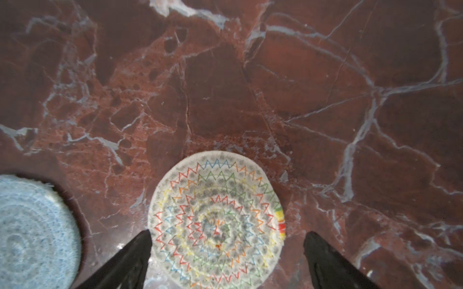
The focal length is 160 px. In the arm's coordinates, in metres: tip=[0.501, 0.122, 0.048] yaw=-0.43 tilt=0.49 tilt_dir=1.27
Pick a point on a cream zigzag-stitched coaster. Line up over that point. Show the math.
Cream zigzag-stitched coaster: at (216, 218)
Spot straight below the gripper: (226, 216)
Gap right in the image: about -0.008 m
Gap up in the image: about -0.002 m
Image right, in the arm's axes = (cos(yaw), sin(yaw)) = (cos(-0.43), sin(-0.43)) = (0.909, -0.417)
Image up, in the arm's axes = (-sin(yaw), cos(yaw)) = (0.417, 0.909)
Move = gap right * image right + gap up * image up = -0.008 * (0.909, -0.417) + (-0.002) * (0.417, 0.909) = (-0.008, 0.002) m
Goal = tip + move = (0.501, 0.122) + (-0.008, 0.002) = (0.493, 0.124) m
Length of the move = sqrt((-0.008)^2 + 0.002^2) = 0.008 m
Already lined up (within 0.02 m)? 0.008 < 0.02, so yes
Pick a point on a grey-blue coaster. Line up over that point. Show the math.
Grey-blue coaster: at (39, 231)
Spot straight below the gripper: (226, 216)
Gap right in the image: about -0.151 m
Gap up in the image: about -0.013 m
Image right, in the arm's axes = (cos(yaw), sin(yaw)) = (cos(-0.43), sin(-0.43)) = (0.909, -0.417)
Image up, in the arm's axes = (-sin(yaw), cos(yaw)) = (0.417, 0.909)
Move = gap right * image right + gap up * image up = -0.151 * (0.909, -0.417) + (-0.013) * (0.417, 0.909) = (-0.143, 0.051) m
Goal = tip + move = (0.501, 0.122) + (-0.143, 0.051) = (0.358, 0.173) m
Length of the move = sqrt((-0.143)^2 + 0.051^2) = 0.152 m
Already lined up (within 0.02 m)? 0.152 >= 0.02, so no
